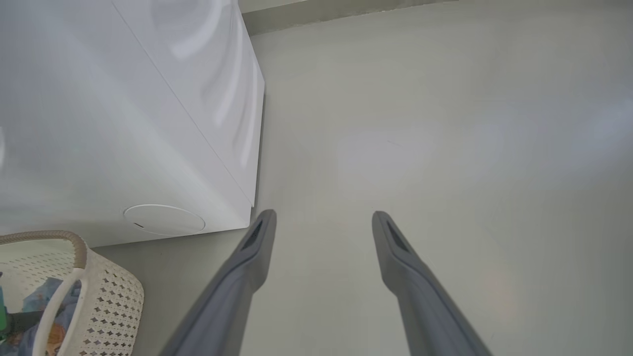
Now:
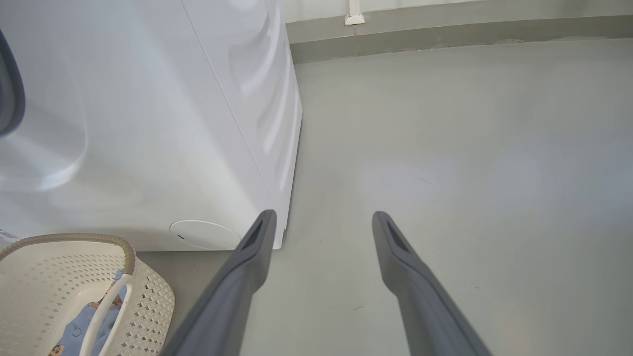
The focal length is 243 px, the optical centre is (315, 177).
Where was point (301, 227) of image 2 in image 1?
[270, 202]
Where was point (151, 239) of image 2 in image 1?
[108, 231]
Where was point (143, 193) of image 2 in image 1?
[81, 179]
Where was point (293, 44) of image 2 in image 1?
[247, 12]
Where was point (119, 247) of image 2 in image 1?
[69, 241]
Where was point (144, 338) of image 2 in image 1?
[111, 332]
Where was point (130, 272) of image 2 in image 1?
[82, 265]
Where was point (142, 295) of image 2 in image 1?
[102, 289]
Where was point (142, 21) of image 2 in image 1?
out of view
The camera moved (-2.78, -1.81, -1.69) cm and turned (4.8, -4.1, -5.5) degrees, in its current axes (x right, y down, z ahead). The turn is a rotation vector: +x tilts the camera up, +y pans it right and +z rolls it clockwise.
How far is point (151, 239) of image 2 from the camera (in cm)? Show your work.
In image 1: (108, 231)
Lens distortion: too large to triangulate
Estimated depth ≈ 39.4 cm
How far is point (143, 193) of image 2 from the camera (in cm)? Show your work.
In image 1: (81, 179)
Lens distortion: too large to triangulate
Estimated depth ≈ 28.5 cm
